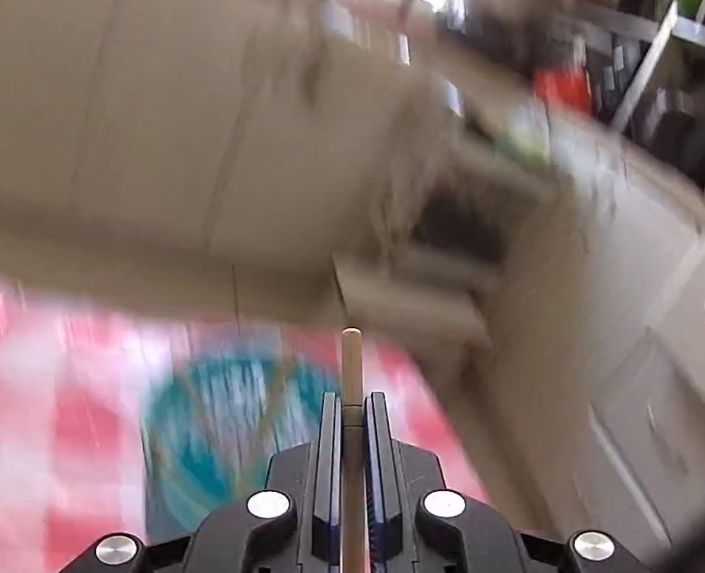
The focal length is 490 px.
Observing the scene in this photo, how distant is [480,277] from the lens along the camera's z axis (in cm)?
122.7

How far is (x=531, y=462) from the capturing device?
3.552 feet

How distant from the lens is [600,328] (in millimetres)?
977

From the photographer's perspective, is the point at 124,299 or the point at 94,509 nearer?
the point at 94,509

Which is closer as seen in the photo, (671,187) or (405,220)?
(671,187)

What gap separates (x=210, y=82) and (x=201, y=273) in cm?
53.3

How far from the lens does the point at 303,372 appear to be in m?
0.285

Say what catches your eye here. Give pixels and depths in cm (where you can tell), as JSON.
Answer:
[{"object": "teal cut-out basket", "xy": [221, 427]}, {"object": "wooden chopstick", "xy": [350, 563]}, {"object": "red-checked tablecloth", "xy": [31, 467], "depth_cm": 28.7}]

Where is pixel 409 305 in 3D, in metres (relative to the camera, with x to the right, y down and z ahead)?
(0.127, 0.043, 1.095)

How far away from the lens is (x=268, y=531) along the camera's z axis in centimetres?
7.3

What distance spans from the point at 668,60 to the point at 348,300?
1138mm

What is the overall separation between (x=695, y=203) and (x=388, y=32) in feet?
2.545

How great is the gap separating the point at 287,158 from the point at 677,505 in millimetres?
1162

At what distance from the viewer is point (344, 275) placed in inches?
42.82

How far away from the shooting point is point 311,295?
1452mm

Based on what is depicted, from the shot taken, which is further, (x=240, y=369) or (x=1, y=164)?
(x=1, y=164)

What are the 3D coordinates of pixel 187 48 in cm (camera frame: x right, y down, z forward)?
(-37.0, -53.6, 96.8)

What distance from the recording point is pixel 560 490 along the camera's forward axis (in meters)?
0.973
